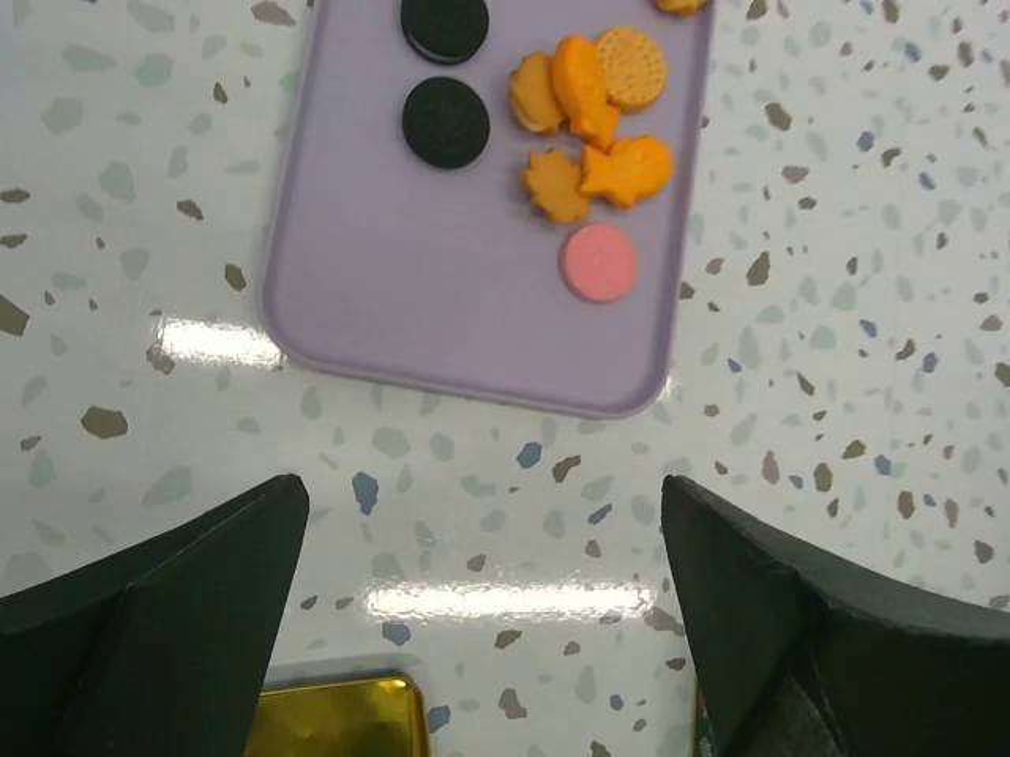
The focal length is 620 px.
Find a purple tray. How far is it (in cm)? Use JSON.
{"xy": [412, 272], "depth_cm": 32.0}
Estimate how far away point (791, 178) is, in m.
0.39
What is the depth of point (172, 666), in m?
0.09
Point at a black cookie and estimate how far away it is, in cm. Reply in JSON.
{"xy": [447, 125], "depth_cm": 31.9}
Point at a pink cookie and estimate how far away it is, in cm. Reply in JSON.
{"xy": [597, 256], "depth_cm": 34.3}
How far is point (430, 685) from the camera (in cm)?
31.7
